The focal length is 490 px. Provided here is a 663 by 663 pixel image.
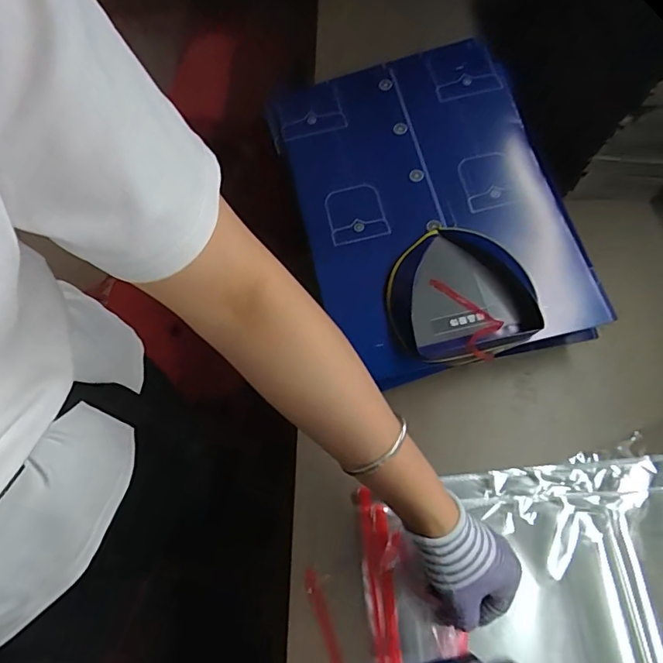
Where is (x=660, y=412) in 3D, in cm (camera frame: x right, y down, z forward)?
(35.9, 8.8, 53.3)

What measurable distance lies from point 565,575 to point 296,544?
255mm

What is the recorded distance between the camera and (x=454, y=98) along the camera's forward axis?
59.3 cm

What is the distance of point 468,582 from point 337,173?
43.9 cm

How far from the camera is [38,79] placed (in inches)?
6.43

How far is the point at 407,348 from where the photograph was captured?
489 mm

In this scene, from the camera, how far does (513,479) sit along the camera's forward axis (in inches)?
19.30

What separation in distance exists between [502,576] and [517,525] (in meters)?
0.10

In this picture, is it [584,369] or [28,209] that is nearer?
[28,209]

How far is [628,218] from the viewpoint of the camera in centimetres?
64.0

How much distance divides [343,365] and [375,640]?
28.8 cm

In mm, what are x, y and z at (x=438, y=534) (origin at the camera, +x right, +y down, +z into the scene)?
(79, 149, 360)

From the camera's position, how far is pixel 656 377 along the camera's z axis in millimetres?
566

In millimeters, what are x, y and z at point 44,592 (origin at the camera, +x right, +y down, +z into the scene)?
(-196, 178, 334)

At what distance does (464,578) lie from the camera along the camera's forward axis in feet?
1.21

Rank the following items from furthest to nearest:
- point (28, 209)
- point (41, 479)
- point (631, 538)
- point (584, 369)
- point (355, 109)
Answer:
point (355, 109)
point (584, 369)
point (631, 538)
point (41, 479)
point (28, 209)

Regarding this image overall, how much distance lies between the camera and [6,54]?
0.15 m

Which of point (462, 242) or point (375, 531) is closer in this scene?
point (375, 531)

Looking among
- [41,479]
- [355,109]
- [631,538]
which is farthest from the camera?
[355,109]

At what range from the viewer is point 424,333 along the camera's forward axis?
49.2cm

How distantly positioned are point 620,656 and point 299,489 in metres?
0.32

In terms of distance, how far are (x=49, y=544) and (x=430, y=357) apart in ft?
1.12

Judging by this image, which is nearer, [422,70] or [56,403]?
[56,403]
